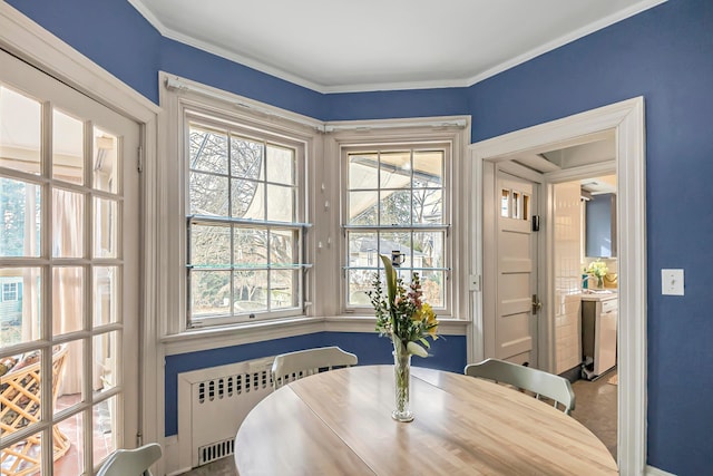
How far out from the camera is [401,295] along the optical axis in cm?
125

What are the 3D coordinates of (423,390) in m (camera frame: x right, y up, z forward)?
(0.28, -0.64, 1.55)

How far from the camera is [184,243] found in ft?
7.29

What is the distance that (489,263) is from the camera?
2717 mm

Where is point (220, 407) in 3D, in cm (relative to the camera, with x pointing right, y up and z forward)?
(-84, -104, 229)

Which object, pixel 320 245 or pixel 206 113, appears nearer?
pixel 206 113

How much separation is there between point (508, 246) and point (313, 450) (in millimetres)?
2404

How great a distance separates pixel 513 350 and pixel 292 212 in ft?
6.77

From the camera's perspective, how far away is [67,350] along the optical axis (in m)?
1.57

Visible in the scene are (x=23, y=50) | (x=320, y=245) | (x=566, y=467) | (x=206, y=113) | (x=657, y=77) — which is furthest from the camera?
(x=320, y=245)

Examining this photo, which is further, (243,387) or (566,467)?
(243,387)

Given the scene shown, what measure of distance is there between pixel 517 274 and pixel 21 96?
3206 mm

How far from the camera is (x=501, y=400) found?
1437 millimetres

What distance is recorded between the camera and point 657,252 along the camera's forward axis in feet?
6.15

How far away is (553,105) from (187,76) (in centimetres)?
222

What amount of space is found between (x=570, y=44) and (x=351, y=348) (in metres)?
2.43

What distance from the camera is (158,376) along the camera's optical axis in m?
2.07

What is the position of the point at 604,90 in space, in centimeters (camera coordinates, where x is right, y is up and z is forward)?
(137, 81, 206)

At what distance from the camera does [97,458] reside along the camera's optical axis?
5.68 feet

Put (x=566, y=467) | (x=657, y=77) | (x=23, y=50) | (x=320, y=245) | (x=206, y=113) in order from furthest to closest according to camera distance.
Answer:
(x=320, y=245), (x=206, y=113), (x=657, y=77), (x=23, y=50), (x=566, y=467)

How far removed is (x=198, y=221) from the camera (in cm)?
230

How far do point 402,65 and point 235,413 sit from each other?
2.54 metres

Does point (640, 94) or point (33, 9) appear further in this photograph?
point (640, 94)
